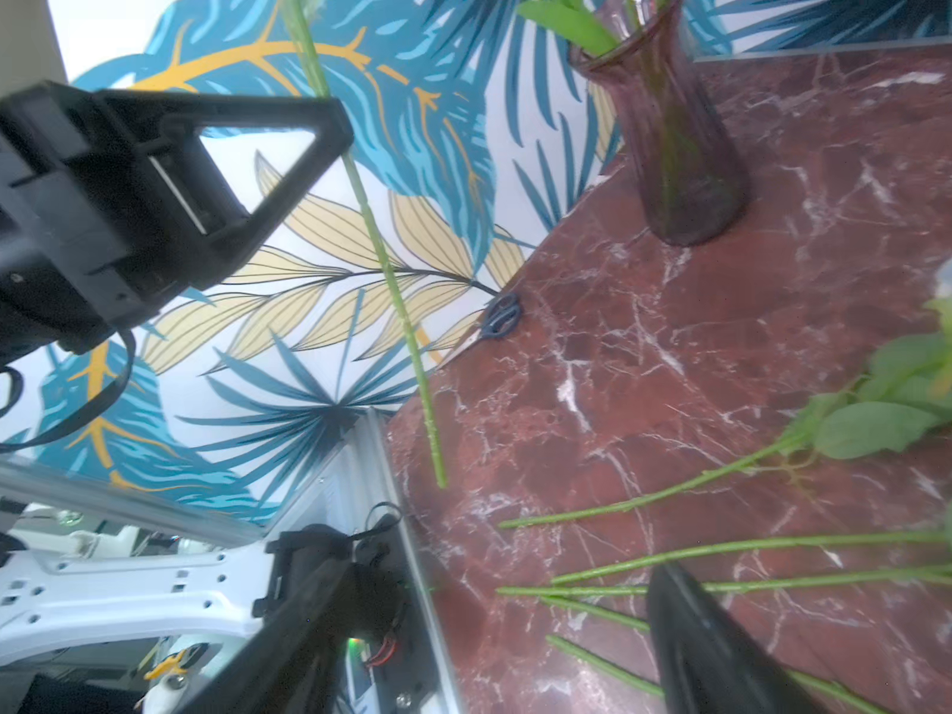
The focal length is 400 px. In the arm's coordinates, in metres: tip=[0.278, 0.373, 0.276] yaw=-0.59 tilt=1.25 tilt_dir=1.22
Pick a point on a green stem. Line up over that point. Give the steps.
Green stem: pixel (921, 536)
Spot straight below the gripper: (736, 673)
Offset right in the picture ≈ 0.121 m
Offset up in the picture ≈ 0.056 m
Picture right, in the arm's axes = (cos(yaw), sin(yaw)) = (cos(-0.59), sin(-0.59)) = (0.831, -0.556)
Picture up, in the arm's axes = (-sin(yaw), cos(yaw)) = (0.556, 0.831)
Move = offset right × picture right + offset up × picture up = 0.121 × (0.831, -0.556) + 0.056 × (0.556, 0.831) = (0.132, -0.021) m
Target = tip + move = (0.278, 0.373) + (0.132, -0.021) = (0.410, 0.352) m
Distance to move = √(0.132² + (-0.021)²) = 0.134 m
Lined up before the move (within 0.02 m)? 0.134 ≥ 0.02, so no
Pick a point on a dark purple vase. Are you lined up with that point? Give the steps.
Dark purple vase: pixel (691, 172)
Spot straight below the gripper: (736, 673)
Offset right in the picture ≈ 0.101 m (measured parallel to the ground, though from here the point appears left of the landing spot)
Offset up in the picture ≈ 0.352 m
Picture right, in the arm's axes = (cos(yaw), sin(yaw)) = (cos(-0.59), sin(-0.59)) = (0.831, -0.556)
Picture up, in the arm's axes = (-sin(yaw), cos(yaw)) = (0.556, 0.831)
Move = offset right × picture right + offset up × picture up = 0.101 × (0.831, -0.556) + 0.352 × (0.556, 0.831) = (0.280, 0.236) m
Target = tip + move = (0.278, 0.373) + (0.280, 0.236) = (0.558, 0.609) m
Distance to move = √(0.280² + 0.236²) = 0.366 m
Lined up (within 0.02 m)? 0.366 ≥ 0.02, so no
